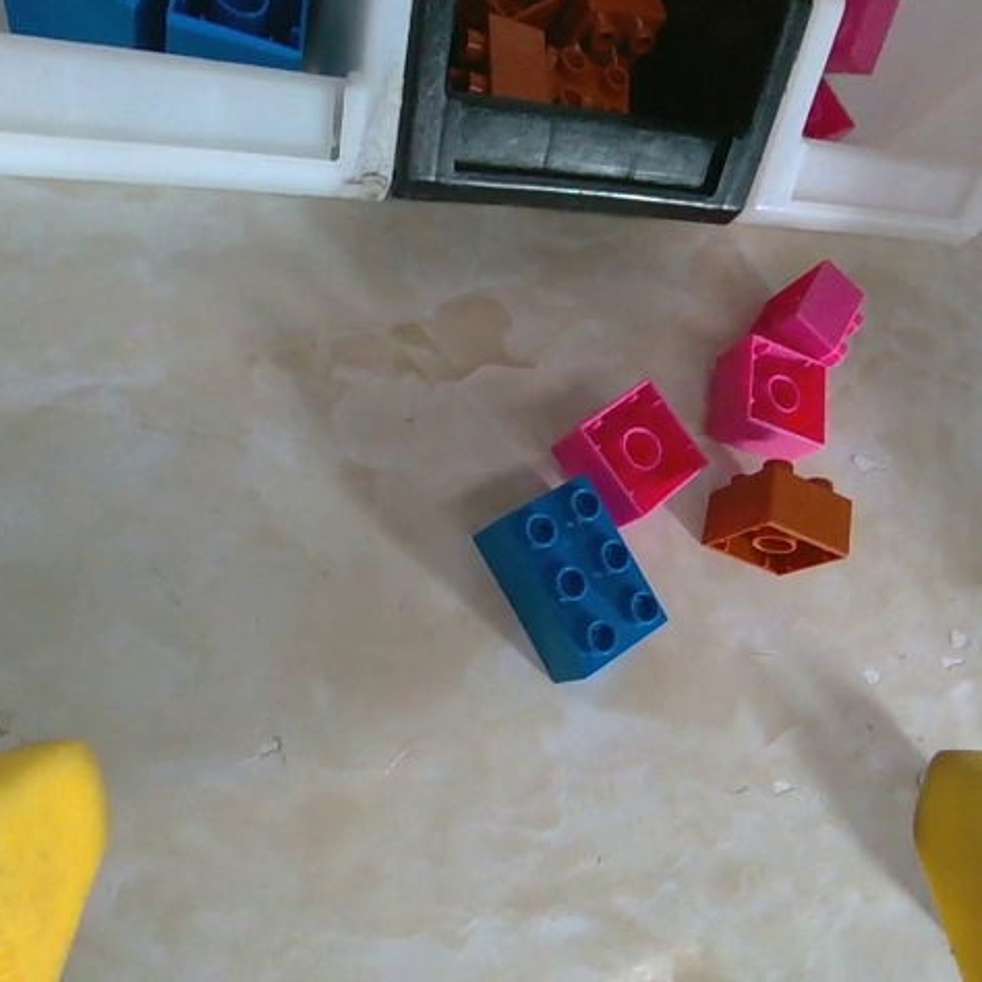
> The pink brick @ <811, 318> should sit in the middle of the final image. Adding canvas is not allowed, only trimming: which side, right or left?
left
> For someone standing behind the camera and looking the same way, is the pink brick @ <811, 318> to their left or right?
right
